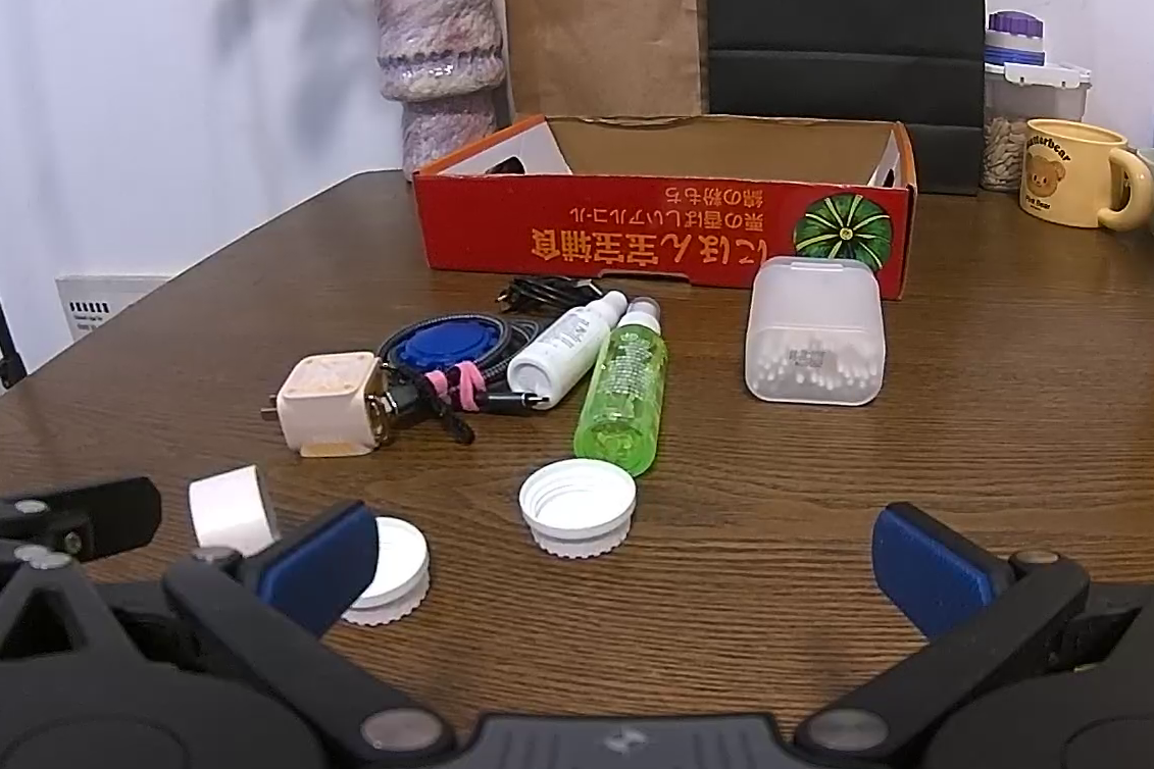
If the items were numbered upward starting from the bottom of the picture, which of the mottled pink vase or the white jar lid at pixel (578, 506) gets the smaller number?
the white jar lid
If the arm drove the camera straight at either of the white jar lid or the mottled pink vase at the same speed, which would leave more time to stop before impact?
the mottled pink vase
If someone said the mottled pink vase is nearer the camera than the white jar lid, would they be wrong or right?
wrong
